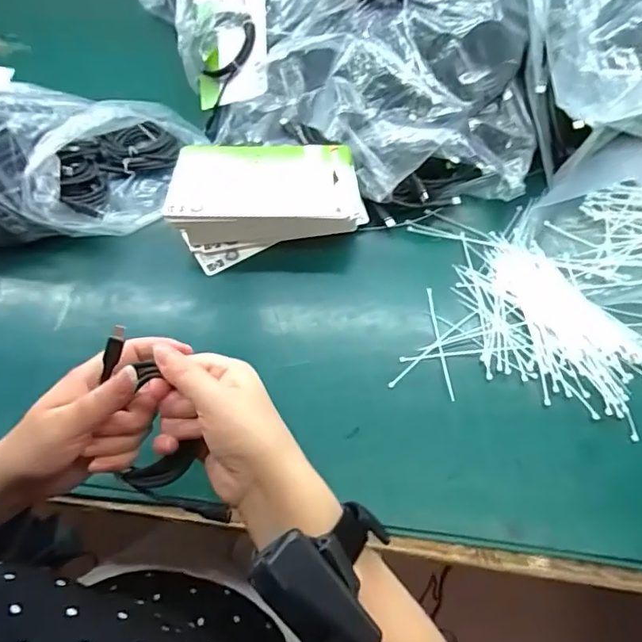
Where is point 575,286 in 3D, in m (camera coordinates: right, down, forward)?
(0.243, -0.034, 0.492)

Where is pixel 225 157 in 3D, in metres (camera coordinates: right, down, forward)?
(-0.107, -0.184, 0.556)

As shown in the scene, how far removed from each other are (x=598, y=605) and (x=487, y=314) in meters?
0.898

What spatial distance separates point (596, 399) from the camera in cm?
43.3

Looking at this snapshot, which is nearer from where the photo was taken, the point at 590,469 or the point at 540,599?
the point at 590,469

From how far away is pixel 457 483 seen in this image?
1.332ft

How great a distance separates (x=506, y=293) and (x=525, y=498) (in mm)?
187

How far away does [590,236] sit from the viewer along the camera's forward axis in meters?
0.516

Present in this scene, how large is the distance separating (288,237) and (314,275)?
49 mm

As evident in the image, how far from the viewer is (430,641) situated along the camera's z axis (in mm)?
297

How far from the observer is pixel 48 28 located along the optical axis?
87.2cm

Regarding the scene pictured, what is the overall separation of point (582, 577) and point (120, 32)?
96.1 centimetres

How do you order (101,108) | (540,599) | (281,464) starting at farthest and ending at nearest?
(540,599) > (101,108) > (281,464)

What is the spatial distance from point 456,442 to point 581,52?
1.290 feet

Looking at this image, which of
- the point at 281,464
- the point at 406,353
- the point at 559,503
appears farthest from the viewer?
the point at 406,353

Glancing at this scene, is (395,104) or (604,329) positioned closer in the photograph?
(604,329)

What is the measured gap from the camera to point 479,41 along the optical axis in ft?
1.682

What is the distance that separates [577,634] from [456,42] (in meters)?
1.109

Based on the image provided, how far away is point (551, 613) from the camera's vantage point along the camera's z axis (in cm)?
106.9

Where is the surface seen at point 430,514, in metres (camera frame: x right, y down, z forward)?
(0.083, 0.147, 0.395)

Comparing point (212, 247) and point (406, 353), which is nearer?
point (406, 353)

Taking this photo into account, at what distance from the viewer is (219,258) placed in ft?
1.708

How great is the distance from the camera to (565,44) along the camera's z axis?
49.1cm
